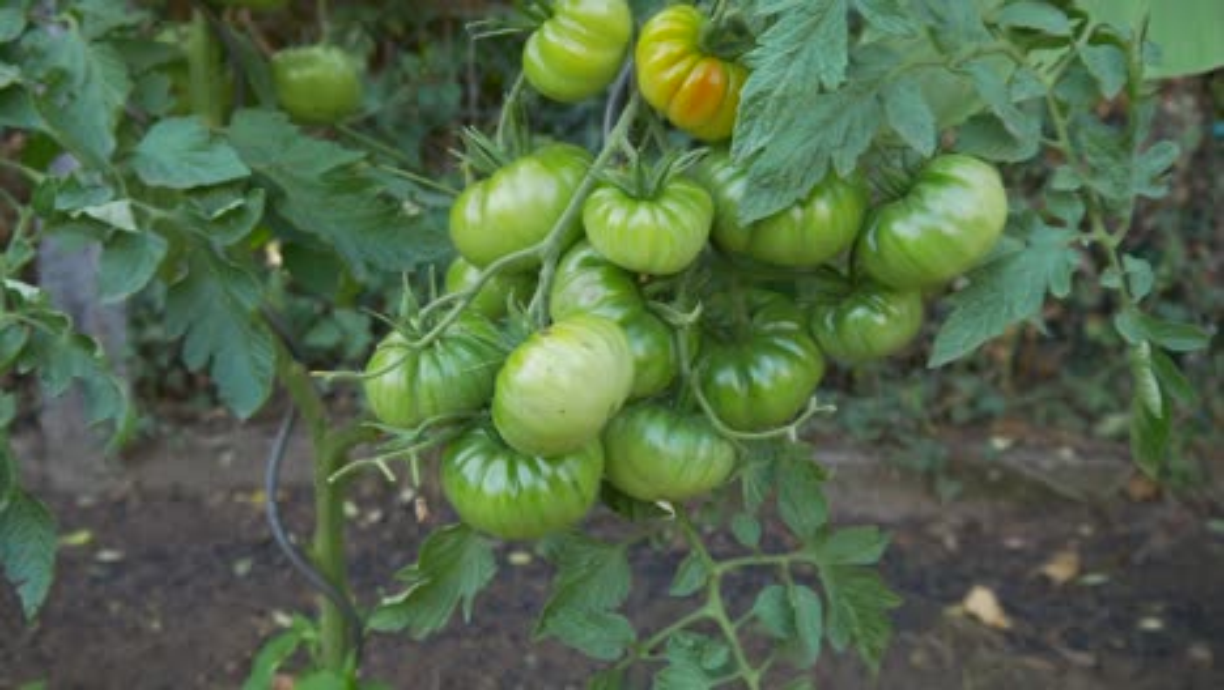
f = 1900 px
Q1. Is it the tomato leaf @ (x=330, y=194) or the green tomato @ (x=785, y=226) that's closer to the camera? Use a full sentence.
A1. Out of the tomato leaf @ (x=330, y=194) and the green tomato @ (x=785, y=226), closest to the camera is the green tomato.

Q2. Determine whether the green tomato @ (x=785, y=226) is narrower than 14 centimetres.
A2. yep

